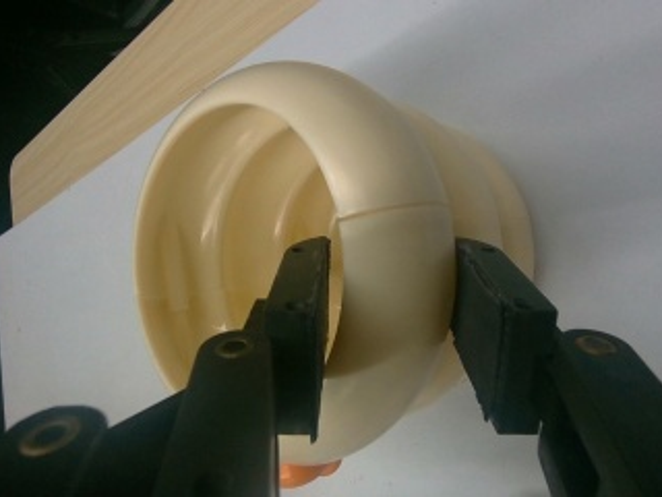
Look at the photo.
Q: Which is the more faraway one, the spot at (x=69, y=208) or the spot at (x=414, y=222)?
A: spot at (x=69, y=208)
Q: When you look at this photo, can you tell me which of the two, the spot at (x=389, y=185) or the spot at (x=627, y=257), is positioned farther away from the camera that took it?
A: spot at (x=627, y=257)
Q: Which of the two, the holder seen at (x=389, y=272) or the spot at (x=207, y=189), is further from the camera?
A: spot at (x=207, y=189)
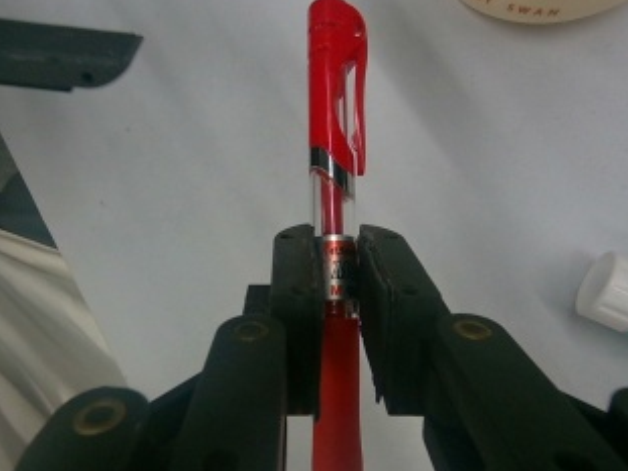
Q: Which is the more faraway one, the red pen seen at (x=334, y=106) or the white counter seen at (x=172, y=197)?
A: white counter
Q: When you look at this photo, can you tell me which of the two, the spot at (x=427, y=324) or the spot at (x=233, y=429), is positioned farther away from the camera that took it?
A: spot at (x=427, y=324)
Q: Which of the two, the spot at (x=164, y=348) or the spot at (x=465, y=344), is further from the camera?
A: spot at (x=164, y=348)
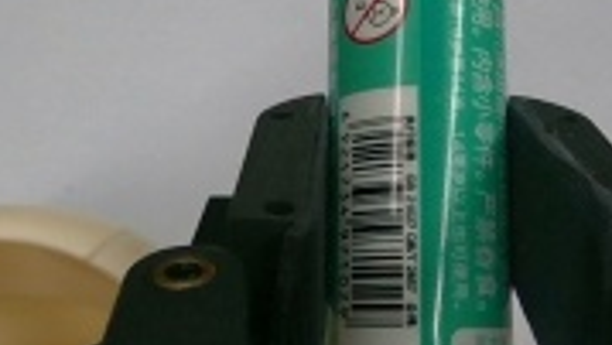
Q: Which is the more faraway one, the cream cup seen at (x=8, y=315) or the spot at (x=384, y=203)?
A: cream cup seen at (x=8, y=315)
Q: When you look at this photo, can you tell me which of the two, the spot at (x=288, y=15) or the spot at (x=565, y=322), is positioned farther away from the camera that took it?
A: spot at (x=288, y=15)
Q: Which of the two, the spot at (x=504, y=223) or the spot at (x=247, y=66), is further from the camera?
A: spot at (x=247, y=66)
